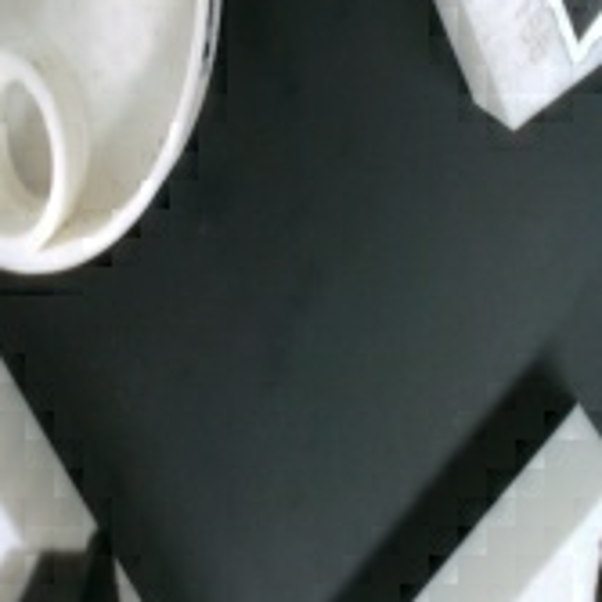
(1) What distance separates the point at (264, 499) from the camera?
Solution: I'd say 20.7 cm.
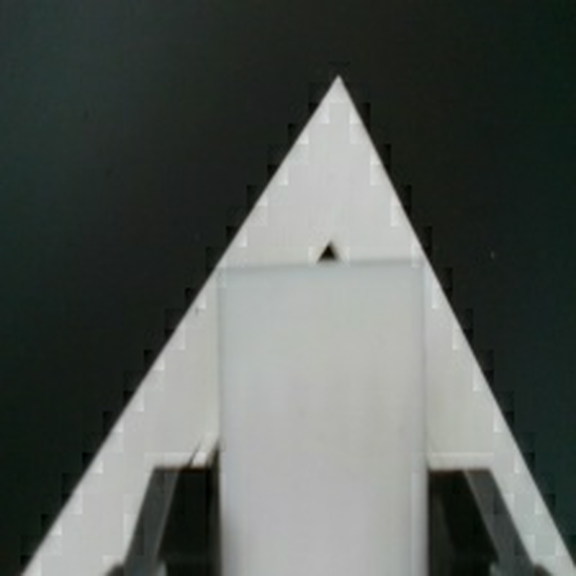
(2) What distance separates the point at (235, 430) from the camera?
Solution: I'd say 8.3 cm.
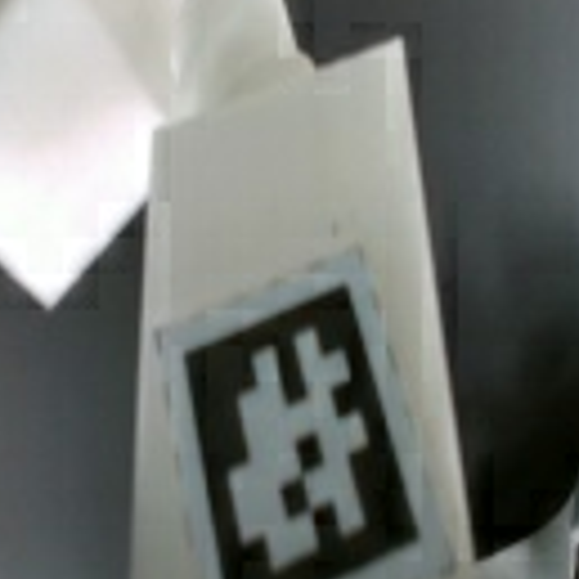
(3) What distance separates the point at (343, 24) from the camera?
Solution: I'd say 25.9 cm.
